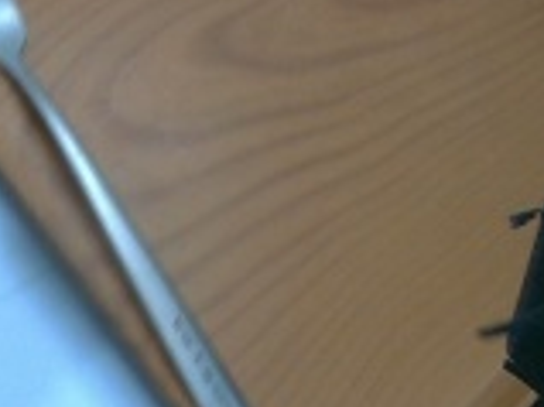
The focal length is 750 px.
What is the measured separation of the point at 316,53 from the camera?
28.3 cm

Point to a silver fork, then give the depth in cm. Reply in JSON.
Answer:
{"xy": [90, 193], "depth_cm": 20.6}

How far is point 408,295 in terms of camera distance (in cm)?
24.7

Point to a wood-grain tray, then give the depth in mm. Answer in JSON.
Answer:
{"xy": [402, 90], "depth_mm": 295}

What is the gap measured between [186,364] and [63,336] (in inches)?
1.32

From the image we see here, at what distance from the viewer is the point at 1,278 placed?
7.33 inches

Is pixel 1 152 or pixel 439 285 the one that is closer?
pixel 1 152

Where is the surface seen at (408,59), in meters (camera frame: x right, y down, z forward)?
(0.049, -0.053, 0.306)

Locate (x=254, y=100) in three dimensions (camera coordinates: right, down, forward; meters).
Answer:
(-0.007, -0.034, 0.257)

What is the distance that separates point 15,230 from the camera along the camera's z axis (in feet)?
0.64

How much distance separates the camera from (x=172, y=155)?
229 millimetres

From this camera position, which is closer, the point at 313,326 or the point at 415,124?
the point at 313,326

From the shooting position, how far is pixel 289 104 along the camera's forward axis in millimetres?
264

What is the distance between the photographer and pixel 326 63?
0.28 metres

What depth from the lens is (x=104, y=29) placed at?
0.793 ft

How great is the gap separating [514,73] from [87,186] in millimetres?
198

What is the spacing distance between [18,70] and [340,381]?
131 millimetres

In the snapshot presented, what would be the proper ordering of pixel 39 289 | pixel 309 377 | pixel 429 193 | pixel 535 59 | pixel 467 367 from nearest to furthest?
pixel 39 289
pixel 309 377
pixel 467 367
pixel 429 193
pixel 535 59

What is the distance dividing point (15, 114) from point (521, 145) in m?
0.19
